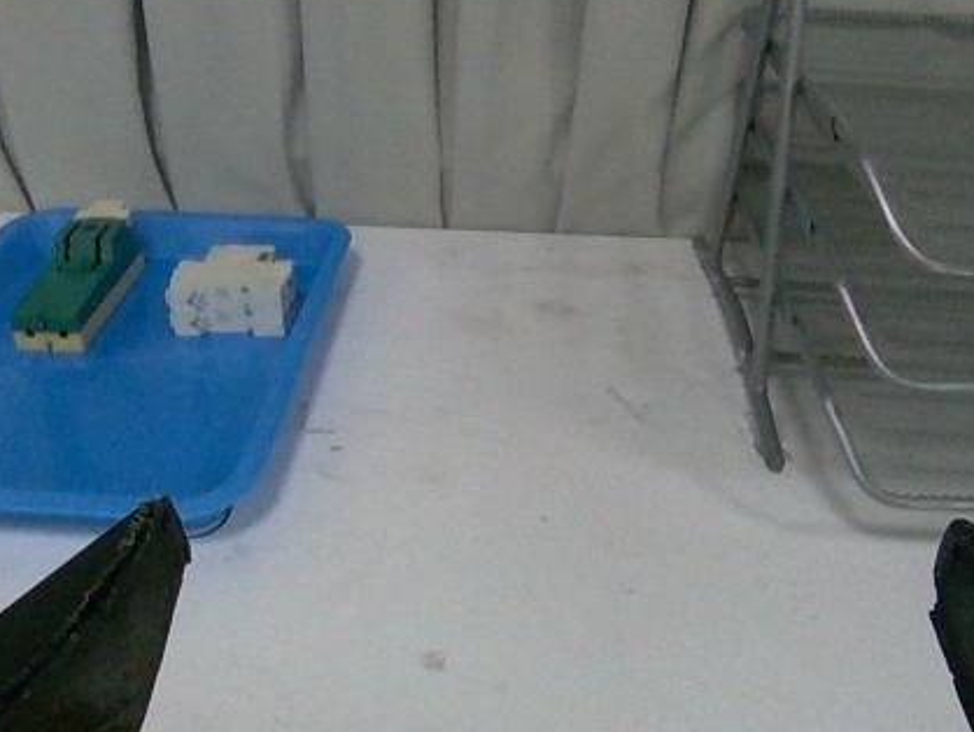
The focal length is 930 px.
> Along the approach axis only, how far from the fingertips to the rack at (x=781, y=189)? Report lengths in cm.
38.7 cm.
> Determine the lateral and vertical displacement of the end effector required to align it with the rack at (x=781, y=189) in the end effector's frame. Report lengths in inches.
The gripper should go 6.5 in right and 4.8 in down.
